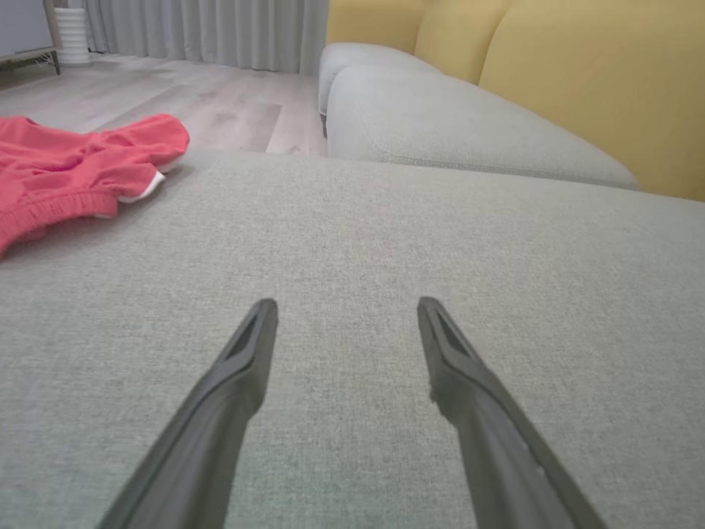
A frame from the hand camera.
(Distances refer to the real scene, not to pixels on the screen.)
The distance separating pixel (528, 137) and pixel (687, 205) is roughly 32.3 cm.
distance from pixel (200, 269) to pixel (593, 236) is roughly 31.0 cm
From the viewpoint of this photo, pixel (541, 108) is 111.5 cm away.
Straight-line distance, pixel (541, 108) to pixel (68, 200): 125.2 cm.
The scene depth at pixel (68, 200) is 21.3 cm.
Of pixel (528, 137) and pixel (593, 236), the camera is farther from pixel (528, 137).
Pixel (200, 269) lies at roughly 21.2 cm from the camera.
